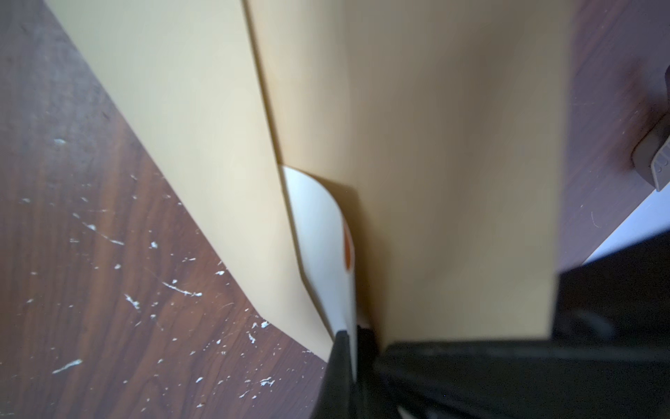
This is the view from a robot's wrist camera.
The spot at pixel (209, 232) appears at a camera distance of 6 in.
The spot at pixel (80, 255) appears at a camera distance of 5 in.
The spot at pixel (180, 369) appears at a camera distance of 8 in.
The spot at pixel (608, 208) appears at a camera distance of 14 in.
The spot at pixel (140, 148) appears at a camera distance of 5 in.
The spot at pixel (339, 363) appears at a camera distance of 3 in.
